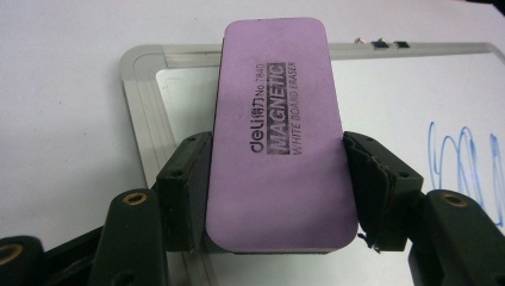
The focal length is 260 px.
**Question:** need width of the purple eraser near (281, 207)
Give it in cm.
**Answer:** 4.4 centimeters.

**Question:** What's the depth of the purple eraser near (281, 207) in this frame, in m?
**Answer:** 0.079 meters.

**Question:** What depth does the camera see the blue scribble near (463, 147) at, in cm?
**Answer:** 21.0 centimeters.

